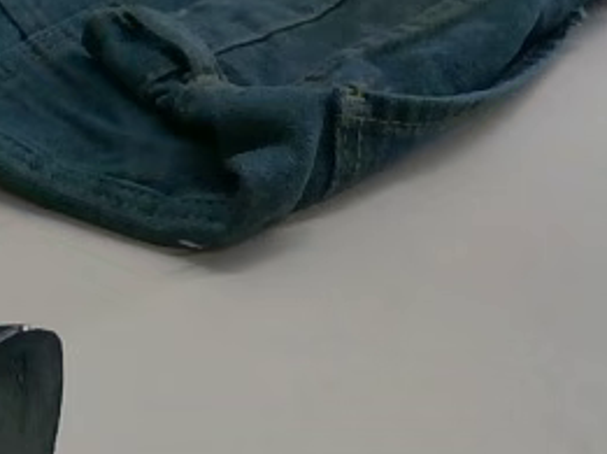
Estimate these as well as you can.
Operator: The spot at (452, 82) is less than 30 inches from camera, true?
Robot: Yes.
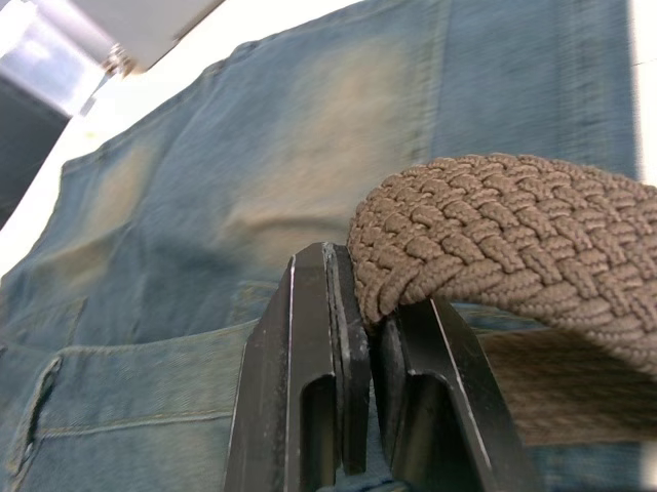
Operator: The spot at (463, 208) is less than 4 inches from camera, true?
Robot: Yes.
